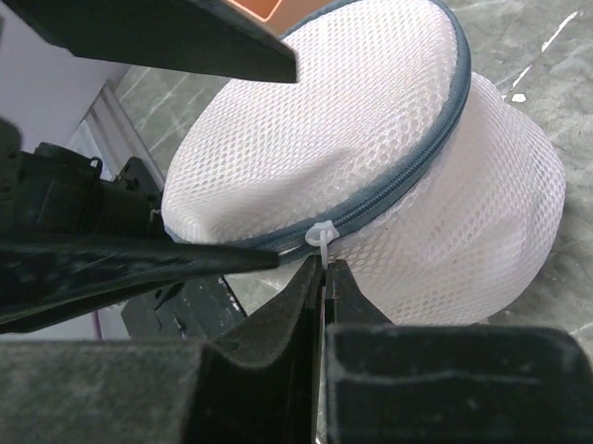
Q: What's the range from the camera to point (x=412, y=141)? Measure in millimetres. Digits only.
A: 136
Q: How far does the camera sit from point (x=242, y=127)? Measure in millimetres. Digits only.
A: 175
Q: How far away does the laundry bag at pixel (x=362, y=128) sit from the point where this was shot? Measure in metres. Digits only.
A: 0.145
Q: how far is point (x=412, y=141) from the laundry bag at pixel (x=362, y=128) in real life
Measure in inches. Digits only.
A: 0.7
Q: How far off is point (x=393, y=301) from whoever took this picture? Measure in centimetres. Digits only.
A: 16.3
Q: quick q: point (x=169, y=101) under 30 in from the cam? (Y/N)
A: Y
